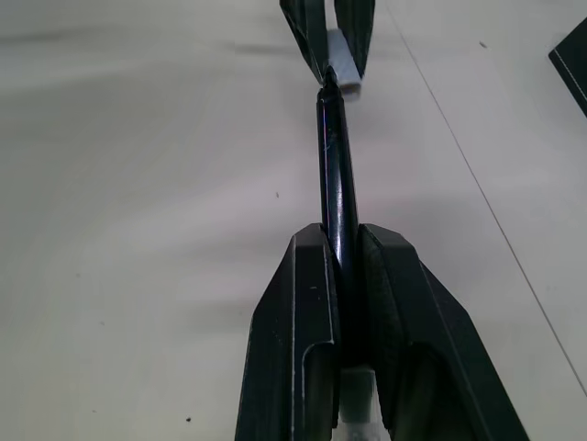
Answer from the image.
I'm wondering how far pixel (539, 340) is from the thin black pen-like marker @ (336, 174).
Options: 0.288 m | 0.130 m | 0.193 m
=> 0.193 m
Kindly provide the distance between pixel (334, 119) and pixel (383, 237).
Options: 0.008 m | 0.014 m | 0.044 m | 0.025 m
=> 0.044 m
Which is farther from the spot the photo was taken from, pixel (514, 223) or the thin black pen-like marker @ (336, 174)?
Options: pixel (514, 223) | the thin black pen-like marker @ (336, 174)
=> pixel (514, 223)
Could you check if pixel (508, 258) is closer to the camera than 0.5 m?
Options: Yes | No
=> Yes
